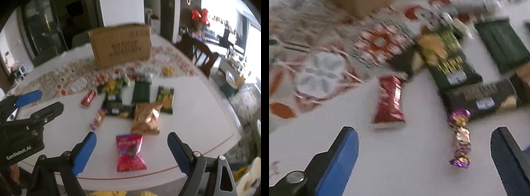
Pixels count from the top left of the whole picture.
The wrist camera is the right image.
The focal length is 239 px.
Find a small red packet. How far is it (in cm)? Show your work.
Pixel: (389, 99)
Edge pixels: (387, 76), (389, 127)
Size in the image = sqrt((389 - 387)^2 + (127 - 76)^2) = 51 px
Actual size: about 5.5 cm
Distance = focal length * actual size / size in the image = 239 * 5.5 / 51 = 25.8 cm
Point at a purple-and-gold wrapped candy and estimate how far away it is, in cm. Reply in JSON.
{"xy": [461, 139], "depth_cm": 20.7}
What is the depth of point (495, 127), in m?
0.23
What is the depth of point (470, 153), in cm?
21.3
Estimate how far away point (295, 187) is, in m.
0.07
